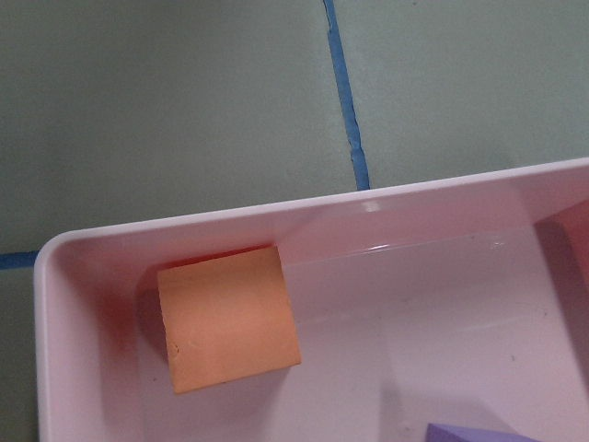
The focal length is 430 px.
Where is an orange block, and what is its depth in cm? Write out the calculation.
Pixel: (225, 306)
Opposite edges: (166, 333), (290, 305)
Span in the image = √((290 - 166)² + (333 - 305)²) = 127 px
True span ≈ 6.1 cm
Distance = focal length · true span / span in the image = 430 · 6.1 / 127 = 20.7 cm
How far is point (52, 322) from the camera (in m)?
0.17
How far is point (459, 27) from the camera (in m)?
0.36
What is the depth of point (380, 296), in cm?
28.2
